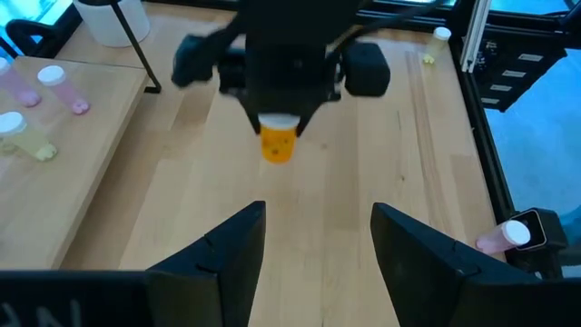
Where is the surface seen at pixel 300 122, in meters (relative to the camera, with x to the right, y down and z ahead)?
(0.007, -0.044, 0.297)

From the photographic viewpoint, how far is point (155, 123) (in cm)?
44.2

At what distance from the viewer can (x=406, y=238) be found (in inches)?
3.06

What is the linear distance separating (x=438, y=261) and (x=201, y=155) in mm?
393

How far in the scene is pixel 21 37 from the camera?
1.582 ft

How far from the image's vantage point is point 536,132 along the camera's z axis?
1596mm

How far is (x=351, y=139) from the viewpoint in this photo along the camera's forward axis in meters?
0.450

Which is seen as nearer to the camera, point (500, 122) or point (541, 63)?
point (541, 63)

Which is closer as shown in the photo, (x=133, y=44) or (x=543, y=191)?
(x=133, y=44)

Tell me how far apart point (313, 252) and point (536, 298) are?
0.331 m

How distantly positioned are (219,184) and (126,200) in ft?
0.391

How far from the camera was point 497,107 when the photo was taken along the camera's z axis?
719 millimetres

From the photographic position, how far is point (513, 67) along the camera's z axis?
2.027ft

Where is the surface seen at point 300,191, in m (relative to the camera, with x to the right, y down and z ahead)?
(0.011, 0.034, 0.401)

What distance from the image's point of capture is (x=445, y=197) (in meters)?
0.409

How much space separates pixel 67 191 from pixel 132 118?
0.150 metres

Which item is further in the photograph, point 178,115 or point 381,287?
point 178,115

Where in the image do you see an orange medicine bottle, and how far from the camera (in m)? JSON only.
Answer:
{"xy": [277, 145], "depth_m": 0.317}
